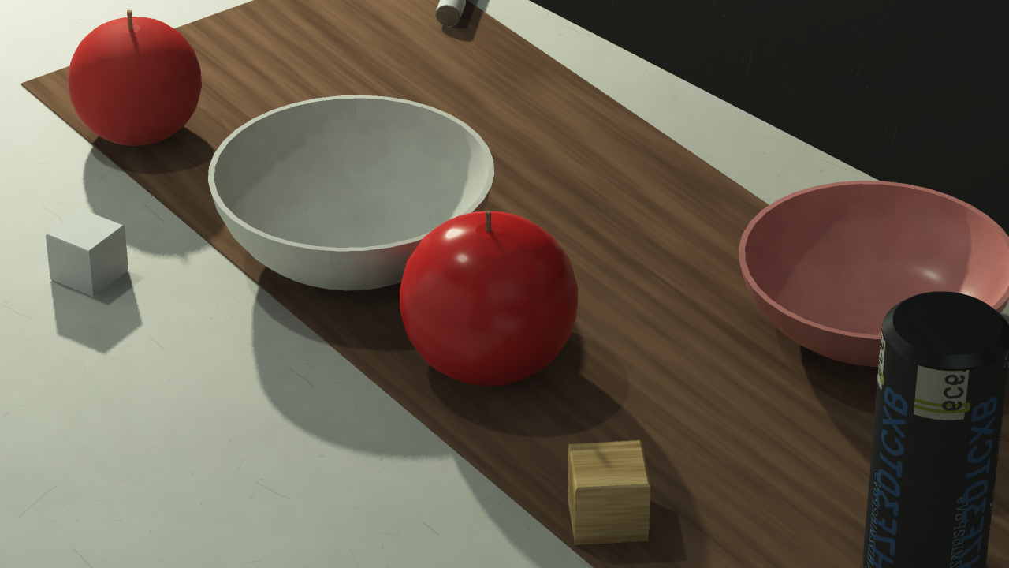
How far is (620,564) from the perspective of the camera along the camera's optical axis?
53.58 inches

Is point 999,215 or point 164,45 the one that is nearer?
point 164,45

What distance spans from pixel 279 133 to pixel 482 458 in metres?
0.245

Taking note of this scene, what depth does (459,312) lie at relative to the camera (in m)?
1.420

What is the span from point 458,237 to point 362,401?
0.303ft

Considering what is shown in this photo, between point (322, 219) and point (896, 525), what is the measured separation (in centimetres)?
39.1

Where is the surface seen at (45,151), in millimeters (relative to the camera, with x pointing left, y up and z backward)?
(242, 70, -1639)

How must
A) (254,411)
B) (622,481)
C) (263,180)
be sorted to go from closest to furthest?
(622,481) < (254,411) < (263,180)

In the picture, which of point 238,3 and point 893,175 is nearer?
point 238,3

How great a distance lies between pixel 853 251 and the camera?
1538 millimetres

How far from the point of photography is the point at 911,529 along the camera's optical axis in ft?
4.302

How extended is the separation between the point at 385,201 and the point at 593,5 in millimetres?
719

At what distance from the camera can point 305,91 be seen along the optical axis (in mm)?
1685

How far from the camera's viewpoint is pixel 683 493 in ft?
4.597

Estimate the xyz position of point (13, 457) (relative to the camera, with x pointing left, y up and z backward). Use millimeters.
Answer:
(225, -79, -1426)

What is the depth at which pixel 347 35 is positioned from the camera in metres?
1.733

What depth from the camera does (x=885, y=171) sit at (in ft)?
6.943

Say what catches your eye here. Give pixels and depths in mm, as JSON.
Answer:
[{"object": "can", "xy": [936, 433], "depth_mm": 1279}]
